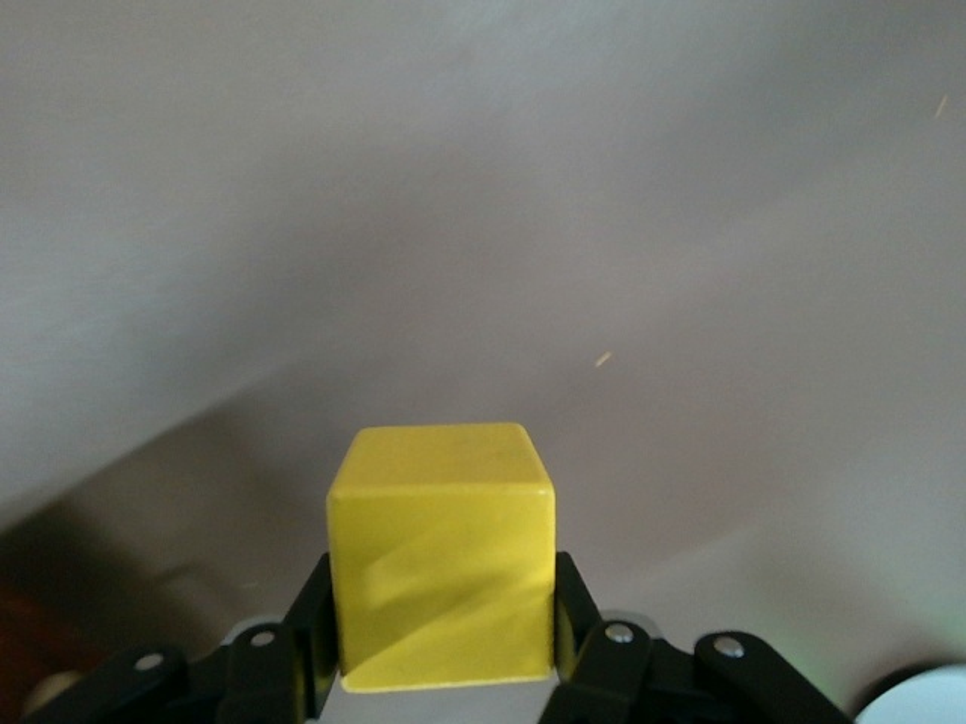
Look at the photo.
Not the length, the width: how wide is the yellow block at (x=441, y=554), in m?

0.05 m

